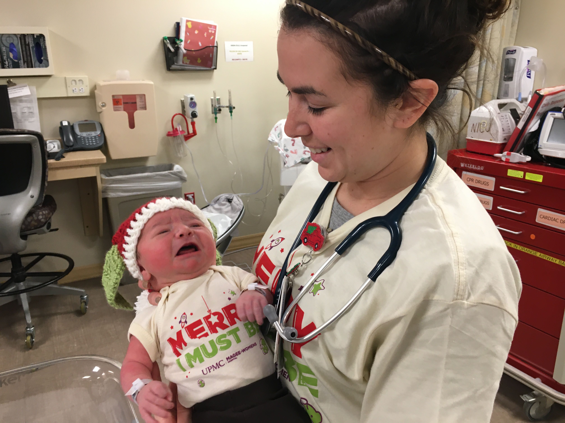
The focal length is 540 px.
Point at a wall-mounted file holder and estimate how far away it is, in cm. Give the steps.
Location: (191, 57)
Opposite edges: (165, 55), (217, 60)
Size in the image = √((217 - 165)² + (60 - 55)²) = 52 px
Actual size ≈ 32.0 cm
Distance from the camera = focal length · actual size / size in the image = 540 · 32.0 / 52 = 332.3 cm
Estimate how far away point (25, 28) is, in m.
2.811
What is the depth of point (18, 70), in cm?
284.6
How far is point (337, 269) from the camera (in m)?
1.155
